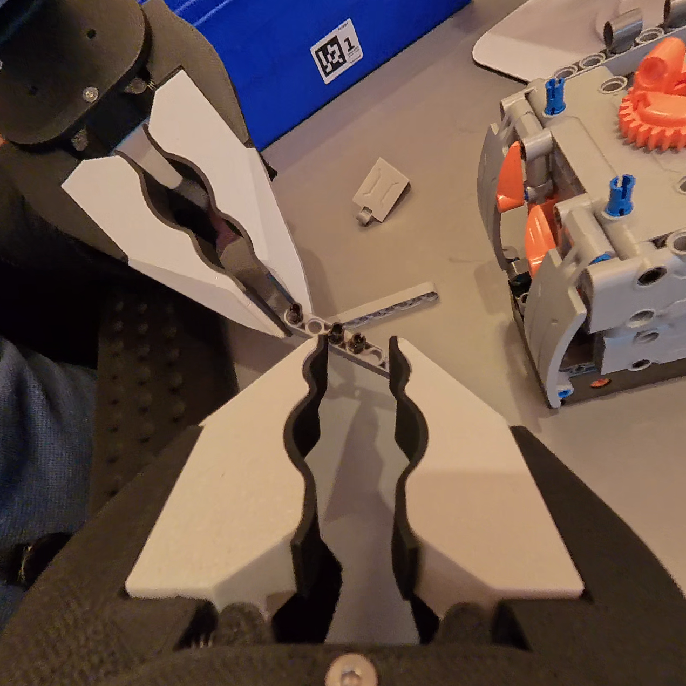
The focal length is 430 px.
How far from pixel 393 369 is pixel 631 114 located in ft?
0.296

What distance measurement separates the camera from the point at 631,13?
0.442ft

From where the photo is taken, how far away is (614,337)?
12.9cm

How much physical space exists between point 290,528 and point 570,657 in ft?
0.140

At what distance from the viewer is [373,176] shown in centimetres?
29.3

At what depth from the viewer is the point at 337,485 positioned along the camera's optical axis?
0.671 feet

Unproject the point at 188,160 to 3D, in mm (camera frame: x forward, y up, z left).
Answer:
(170, 65, 56)

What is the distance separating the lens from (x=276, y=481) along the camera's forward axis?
3.08 inches

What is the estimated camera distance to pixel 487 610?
0.057 metres

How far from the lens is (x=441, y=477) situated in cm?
7.9

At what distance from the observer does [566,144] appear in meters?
0.128

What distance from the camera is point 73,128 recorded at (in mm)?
175

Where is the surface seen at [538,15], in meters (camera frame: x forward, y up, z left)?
(0.346, 0.241, -0.148)

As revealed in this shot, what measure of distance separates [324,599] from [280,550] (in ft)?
0.444

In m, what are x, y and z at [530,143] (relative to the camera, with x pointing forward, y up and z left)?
(0.135, 0.058, -0.057)
